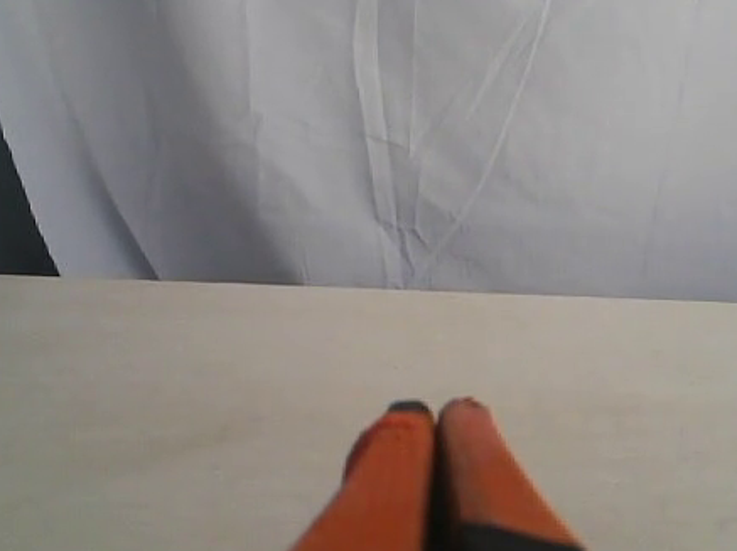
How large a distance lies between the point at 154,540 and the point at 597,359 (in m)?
0.344

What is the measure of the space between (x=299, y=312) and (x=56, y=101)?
35.0cm

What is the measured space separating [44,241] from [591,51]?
0.574 m

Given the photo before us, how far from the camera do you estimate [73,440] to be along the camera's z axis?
0.502 metres

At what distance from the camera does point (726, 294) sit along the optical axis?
89.5 cm

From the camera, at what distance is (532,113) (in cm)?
80.5

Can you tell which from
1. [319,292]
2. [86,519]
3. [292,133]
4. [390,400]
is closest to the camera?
[86,519]

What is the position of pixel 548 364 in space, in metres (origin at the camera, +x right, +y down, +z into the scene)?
(0.134, 0.066, 0.611)

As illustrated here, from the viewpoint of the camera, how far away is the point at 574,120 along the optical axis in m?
0.807

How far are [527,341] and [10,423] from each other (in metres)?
0.356

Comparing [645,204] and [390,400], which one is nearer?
[390,400]

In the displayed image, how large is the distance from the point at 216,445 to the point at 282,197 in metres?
0.377

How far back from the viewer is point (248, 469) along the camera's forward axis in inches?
19.22

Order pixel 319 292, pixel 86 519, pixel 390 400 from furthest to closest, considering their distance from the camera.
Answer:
pixel 319 292, pixel 390 400, pixel 86 519

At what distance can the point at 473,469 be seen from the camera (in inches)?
3.73

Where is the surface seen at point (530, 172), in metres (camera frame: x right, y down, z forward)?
(0.165, -0.105, 0.834)

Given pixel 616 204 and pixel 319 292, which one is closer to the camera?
pixel 319 292

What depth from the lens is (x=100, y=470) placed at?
0.480 meters

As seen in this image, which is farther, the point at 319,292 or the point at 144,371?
the point at 319,292

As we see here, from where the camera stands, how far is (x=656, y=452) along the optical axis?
0.526m

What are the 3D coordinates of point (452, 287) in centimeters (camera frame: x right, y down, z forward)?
(9.1, 1.3, 89.5)

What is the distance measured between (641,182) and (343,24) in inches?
13.48

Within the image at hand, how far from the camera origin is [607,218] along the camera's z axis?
0.855 meters
